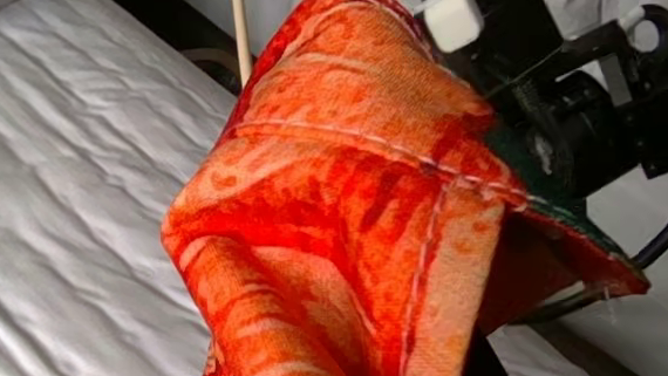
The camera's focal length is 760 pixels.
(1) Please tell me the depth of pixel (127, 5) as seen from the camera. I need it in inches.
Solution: about 76.5 inches
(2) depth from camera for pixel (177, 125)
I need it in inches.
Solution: about 36.5 inches
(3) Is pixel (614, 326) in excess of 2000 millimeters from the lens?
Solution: no
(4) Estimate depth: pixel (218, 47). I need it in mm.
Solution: about 1767 millimeters
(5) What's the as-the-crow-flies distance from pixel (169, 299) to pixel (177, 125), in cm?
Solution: about 29.6 centimeters
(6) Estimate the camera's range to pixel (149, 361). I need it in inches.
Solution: about 24.6 inches
